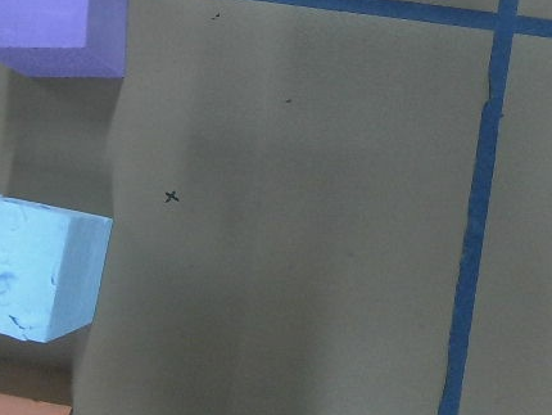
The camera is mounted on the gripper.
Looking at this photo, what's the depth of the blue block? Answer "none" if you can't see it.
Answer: Estimated at 28 cm.
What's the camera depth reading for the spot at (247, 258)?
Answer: Roughly 33 cm.
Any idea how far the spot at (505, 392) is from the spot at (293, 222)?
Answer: Around 14 cm.
